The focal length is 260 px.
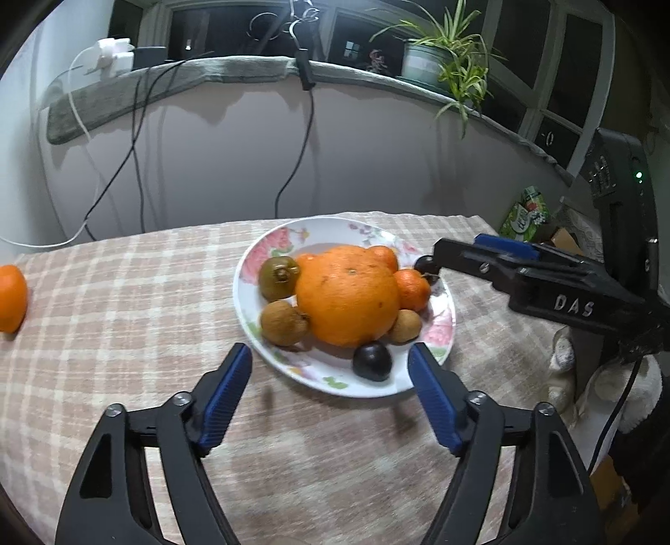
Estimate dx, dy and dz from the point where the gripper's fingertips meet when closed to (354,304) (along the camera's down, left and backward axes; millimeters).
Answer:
(-20, -14, -20)

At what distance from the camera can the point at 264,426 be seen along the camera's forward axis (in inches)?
5.48

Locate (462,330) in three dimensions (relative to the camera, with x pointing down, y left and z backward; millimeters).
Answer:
(50, -128, -224)

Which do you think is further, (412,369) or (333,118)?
(333,118)

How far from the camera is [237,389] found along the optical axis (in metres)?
0.095

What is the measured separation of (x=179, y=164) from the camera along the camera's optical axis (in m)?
0.332

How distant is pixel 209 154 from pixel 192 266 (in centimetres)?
22.6

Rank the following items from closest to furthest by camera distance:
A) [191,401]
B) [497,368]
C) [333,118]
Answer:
1. [191,401]
2. [497,368]
3. [333,118]

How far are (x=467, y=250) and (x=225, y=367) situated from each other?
137mm

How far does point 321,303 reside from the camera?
153mm

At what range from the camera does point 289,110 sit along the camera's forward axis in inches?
13.04

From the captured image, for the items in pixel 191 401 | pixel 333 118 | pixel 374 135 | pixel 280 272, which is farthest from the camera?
pixel 374 135

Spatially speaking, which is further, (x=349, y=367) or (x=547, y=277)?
(x=349, y=367)

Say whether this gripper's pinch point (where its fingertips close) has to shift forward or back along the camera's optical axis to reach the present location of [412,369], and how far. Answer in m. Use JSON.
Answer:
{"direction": "back", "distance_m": 0.020}

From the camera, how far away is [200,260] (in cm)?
22.8

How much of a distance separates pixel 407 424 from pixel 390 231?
23.3 centimetres

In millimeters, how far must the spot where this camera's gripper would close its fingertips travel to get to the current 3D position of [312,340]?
57

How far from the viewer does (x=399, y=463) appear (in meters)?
0.131

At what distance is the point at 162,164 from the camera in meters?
0.319

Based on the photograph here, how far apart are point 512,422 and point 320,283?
12.7 cm

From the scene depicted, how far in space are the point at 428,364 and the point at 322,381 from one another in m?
0.066

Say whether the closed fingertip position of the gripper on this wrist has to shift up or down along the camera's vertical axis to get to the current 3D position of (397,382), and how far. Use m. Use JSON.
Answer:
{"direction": "down", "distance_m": 0.029}

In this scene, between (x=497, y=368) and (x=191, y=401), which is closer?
(x=191, y=401)

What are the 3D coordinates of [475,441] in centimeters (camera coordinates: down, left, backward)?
(4.5, -4.0, -5.3)

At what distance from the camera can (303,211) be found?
0.479 m

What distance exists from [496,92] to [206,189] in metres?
1.735

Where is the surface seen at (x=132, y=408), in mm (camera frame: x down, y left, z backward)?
(89, 135, -120)
